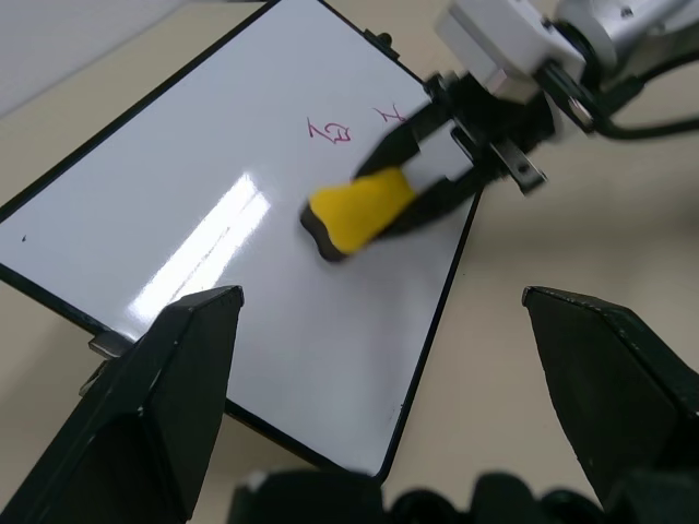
Would you say the surface at (350, 231) or the surface at (475, 288) is farther from the camera? the surface at (475, 288)
How do the surface at (374, 377) and the surface at (493, 202) compare, which is closer to the camera? the surface at (374, 377)
Estimate depth: the surface at (252, 227). I need it in m. 0.214 m
Tell me the distance between the camera and the surface at (275, 282). I need it in m. 0.209 m
Estimate the true distance between the surface at (493, 202) and the surface at (275, 282). I need it in m. 0.182 m
